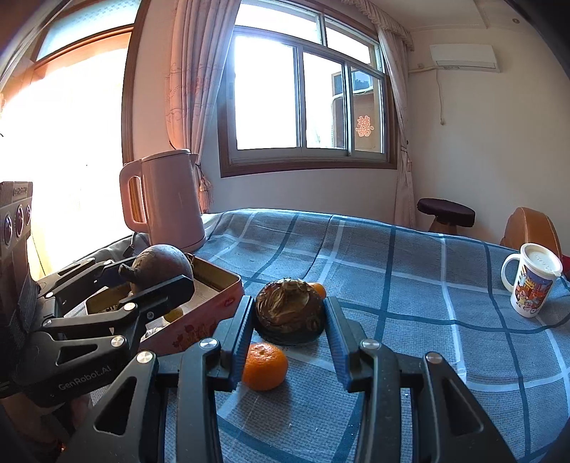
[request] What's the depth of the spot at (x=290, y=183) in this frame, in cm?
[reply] 142.6cm.
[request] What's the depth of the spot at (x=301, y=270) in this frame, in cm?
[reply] 36.9cm.
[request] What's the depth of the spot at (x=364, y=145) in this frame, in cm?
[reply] 188.0cm.
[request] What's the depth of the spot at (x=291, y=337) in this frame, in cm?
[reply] 10.0cm.
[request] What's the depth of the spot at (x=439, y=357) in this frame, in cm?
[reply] 6.0cm.
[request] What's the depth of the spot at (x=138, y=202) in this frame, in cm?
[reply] 94.6cm.
